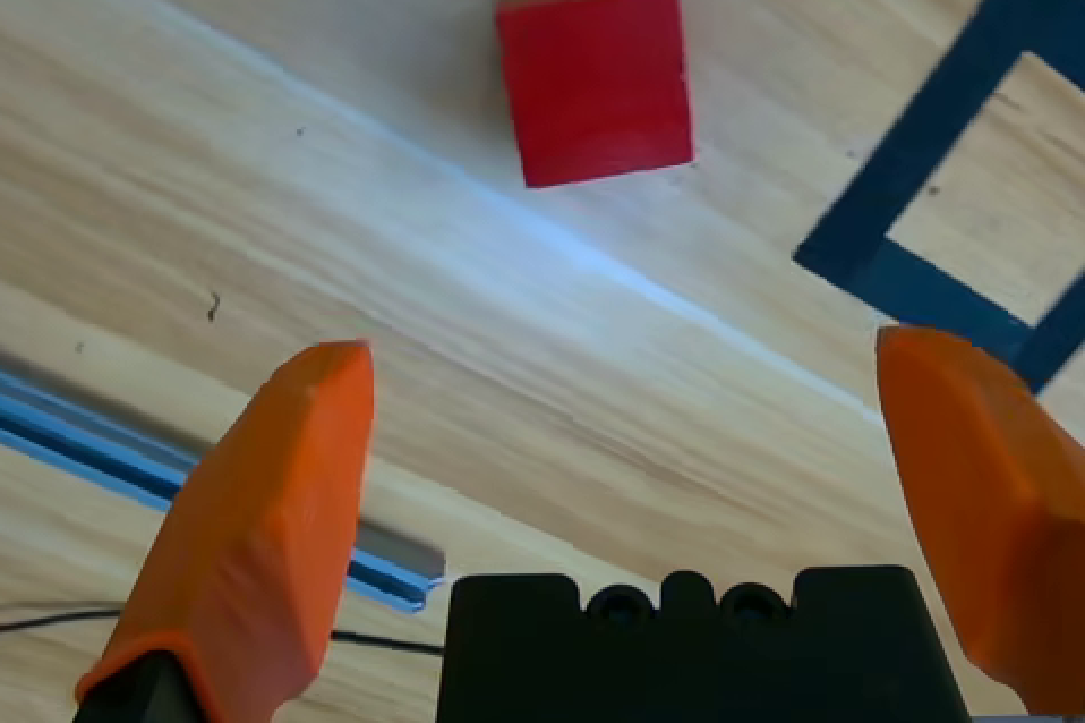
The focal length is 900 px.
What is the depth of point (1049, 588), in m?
0.098
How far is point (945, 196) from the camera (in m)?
0.259
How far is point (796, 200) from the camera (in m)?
0.255
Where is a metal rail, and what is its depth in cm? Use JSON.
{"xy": [98, 436], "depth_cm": 25.2}
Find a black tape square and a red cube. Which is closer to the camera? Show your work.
Black tape square: pixel (938, 121), depth ≈ 25.0 cm
Red cube: pixel (594, 78), depth ≈ 19.7 cm
Compare the depths: 19.7 < 25.0
Closer to the camera: red cube
